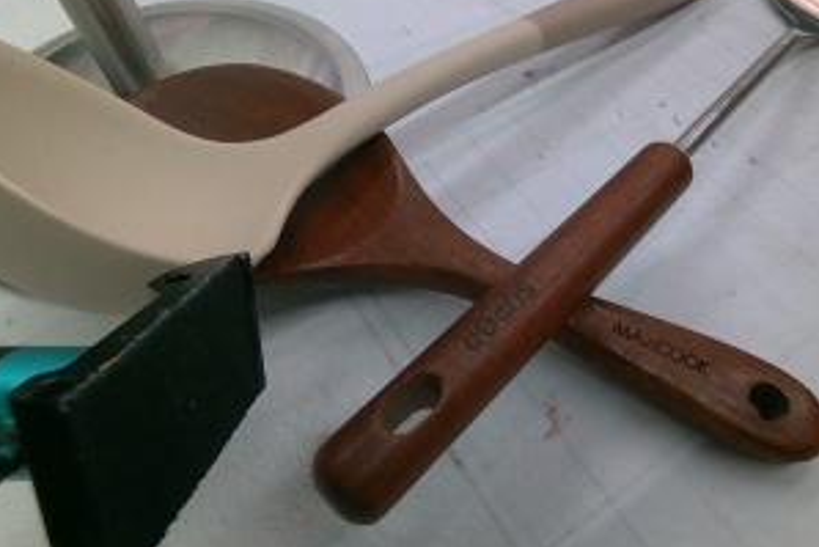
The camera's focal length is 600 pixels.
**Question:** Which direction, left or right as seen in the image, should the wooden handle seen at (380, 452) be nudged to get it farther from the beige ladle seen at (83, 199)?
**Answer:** right

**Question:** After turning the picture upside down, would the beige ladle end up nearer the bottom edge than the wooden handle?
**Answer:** yes

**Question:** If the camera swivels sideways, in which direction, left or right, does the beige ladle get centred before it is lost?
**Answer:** left

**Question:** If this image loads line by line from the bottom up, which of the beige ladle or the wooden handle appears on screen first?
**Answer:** the wooden handle

